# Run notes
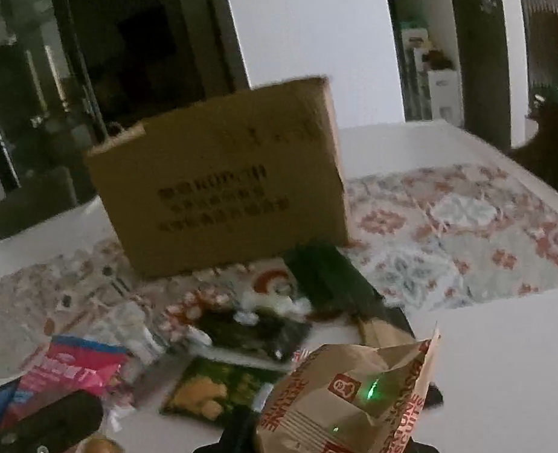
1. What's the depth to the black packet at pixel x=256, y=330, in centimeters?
25.7
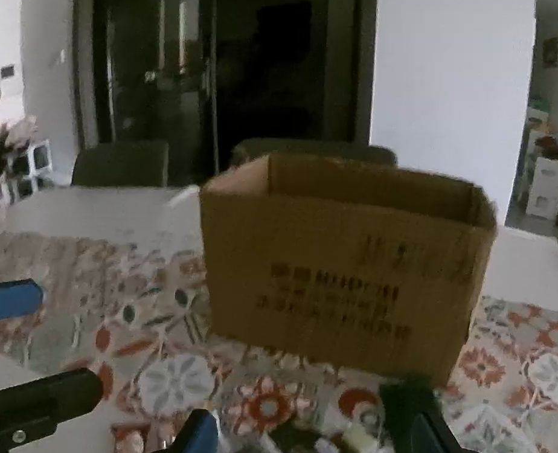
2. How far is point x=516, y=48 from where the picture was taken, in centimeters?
109.1
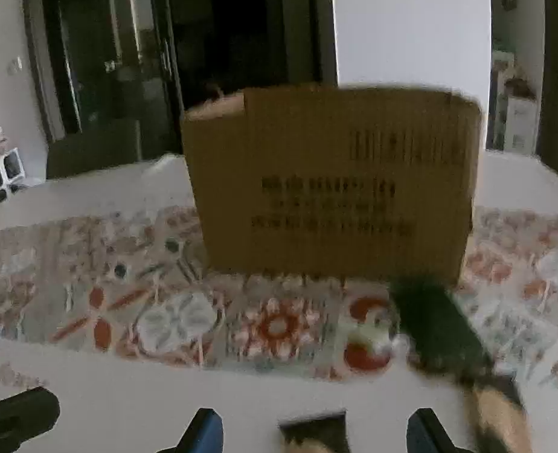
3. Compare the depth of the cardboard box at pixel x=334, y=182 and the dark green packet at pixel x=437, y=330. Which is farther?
cardboard box
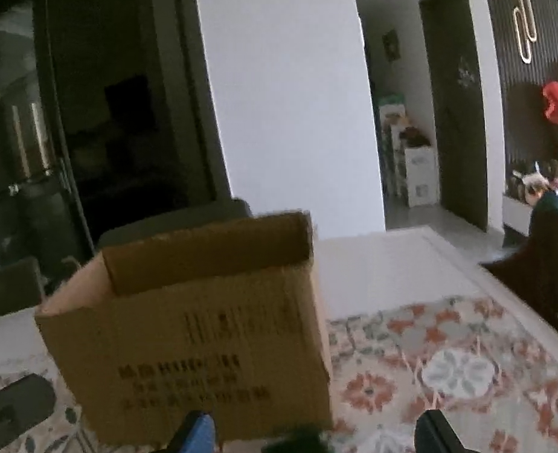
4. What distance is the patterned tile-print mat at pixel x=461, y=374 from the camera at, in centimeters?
30.1
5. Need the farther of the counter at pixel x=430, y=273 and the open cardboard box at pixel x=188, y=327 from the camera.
counter
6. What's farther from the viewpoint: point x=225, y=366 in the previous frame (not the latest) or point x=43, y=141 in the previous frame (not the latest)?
point x=43, y=141 in the previous frame (not the latest)
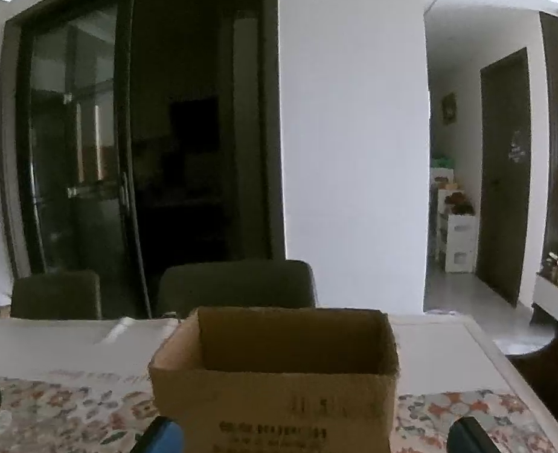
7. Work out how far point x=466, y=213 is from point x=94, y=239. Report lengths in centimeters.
323.0
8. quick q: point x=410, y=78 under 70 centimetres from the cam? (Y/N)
N
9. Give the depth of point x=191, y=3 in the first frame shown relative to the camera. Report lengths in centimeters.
142.7
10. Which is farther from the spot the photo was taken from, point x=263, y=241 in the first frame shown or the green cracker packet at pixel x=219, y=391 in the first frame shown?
point x=263, y=241 in the first frame shown
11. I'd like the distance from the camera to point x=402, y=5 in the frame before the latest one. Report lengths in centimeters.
325.2
